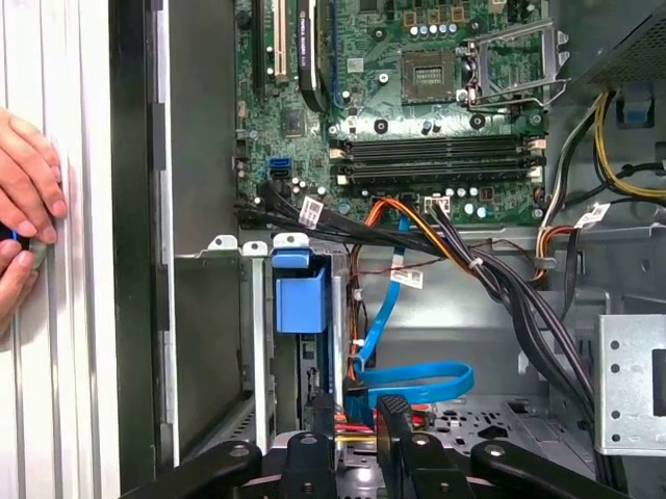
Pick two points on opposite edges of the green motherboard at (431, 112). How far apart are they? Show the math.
Real span ≈ 24.4 cm
Edge pixels: (237, 112), (544, 112)
Span in pixels = 544 − 237 = 307 px
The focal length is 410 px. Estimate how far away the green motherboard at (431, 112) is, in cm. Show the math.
Depth = focal length × real span / span in pixels = 410 × 24.4 / 307 = 32.6 cm
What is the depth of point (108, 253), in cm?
38.4
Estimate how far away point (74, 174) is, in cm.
38.9
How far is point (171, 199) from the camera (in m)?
0.196
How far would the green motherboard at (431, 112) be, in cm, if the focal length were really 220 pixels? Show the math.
Depth = focal length × real span / span in pixels = 220 × 24.4 / 307 = 17.5 cm
